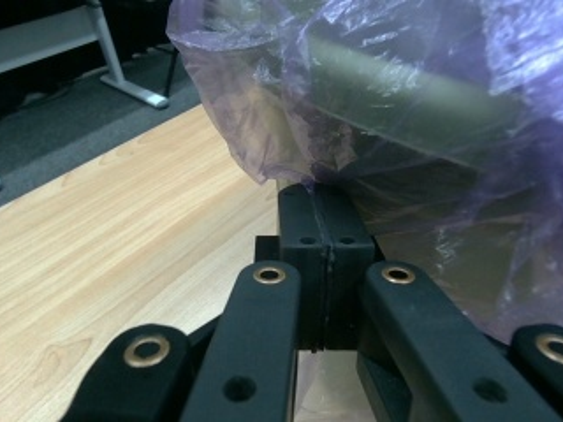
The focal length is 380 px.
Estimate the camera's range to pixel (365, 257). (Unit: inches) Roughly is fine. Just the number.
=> 3
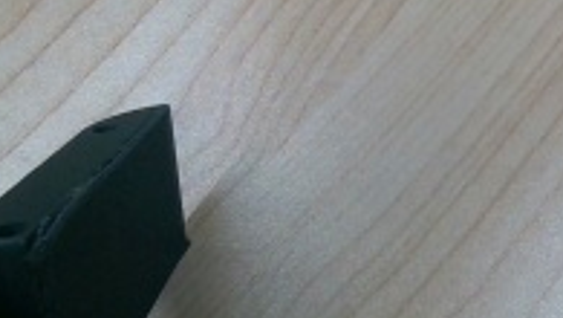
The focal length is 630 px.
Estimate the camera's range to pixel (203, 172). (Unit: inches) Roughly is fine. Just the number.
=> 4
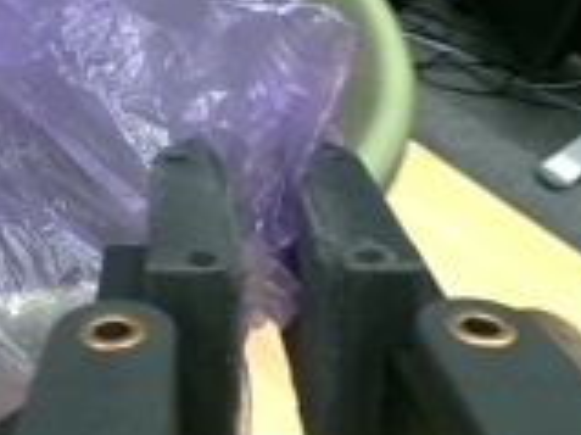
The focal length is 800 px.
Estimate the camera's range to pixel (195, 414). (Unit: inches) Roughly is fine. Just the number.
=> 3
